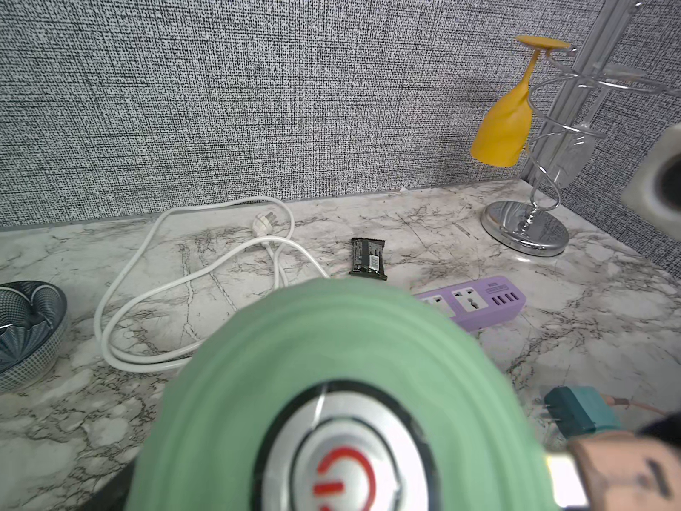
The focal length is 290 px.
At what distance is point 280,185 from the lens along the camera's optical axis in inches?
21.72

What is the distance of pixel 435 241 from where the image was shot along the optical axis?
0.490m

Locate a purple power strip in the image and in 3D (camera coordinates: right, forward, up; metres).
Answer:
(482, 305), at (0.172, 0.353, -0.057)

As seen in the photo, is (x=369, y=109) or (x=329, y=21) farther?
(x=369, y=109)

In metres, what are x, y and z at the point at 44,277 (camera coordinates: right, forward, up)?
(-0.377, 0.349, -0.027)

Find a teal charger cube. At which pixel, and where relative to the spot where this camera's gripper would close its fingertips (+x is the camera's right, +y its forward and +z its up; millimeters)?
(579, 411), offset (227, 180, -85)

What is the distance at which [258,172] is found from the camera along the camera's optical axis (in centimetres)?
52.5

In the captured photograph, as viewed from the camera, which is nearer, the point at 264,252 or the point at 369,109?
the point at 264,252

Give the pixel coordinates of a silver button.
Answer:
(347, 460)

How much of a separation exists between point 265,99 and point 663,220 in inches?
19.14

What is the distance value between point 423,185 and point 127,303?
0.589m

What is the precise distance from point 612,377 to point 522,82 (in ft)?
1.311

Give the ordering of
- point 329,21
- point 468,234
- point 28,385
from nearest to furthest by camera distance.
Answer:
1. point 28,385
2. point 329,21
3. point 468,234

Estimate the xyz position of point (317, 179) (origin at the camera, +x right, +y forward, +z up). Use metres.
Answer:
(-0.047, 0.572, 0.141)

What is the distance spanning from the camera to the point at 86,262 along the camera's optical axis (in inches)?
14.75

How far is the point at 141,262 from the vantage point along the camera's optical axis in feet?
1.270

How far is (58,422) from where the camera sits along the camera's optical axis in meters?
0.239

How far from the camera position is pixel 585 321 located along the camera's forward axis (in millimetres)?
392

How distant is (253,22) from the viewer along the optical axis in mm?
407

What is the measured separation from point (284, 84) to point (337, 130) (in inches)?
4.64
